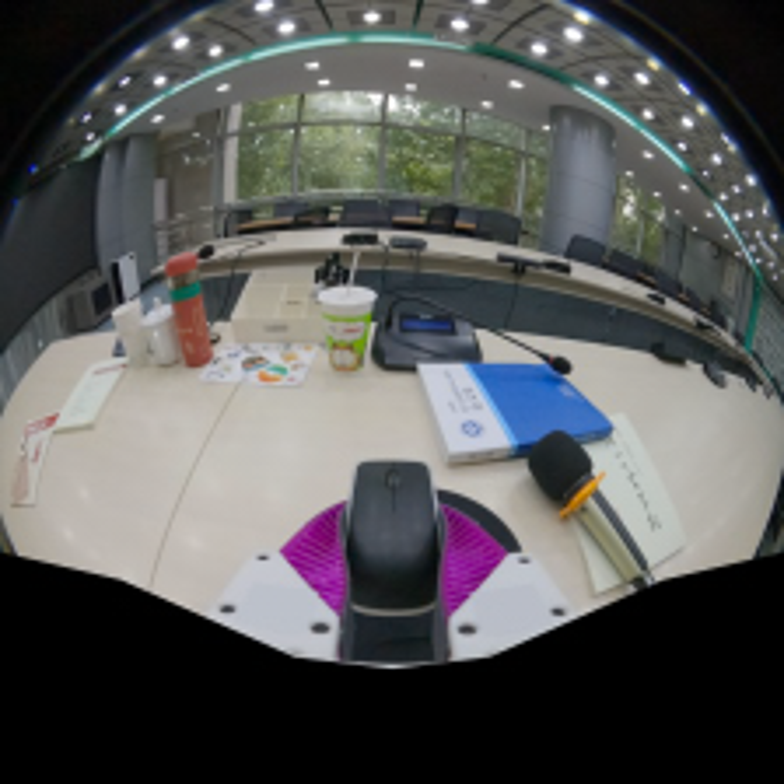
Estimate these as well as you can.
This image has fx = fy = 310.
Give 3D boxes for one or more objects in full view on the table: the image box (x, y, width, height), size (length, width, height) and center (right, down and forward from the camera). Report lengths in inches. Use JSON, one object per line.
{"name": "black round pad", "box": [528, 430, 64, 74], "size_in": [2.6, 1.9, 2.8], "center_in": [7.5, 3.9, 12.5]}

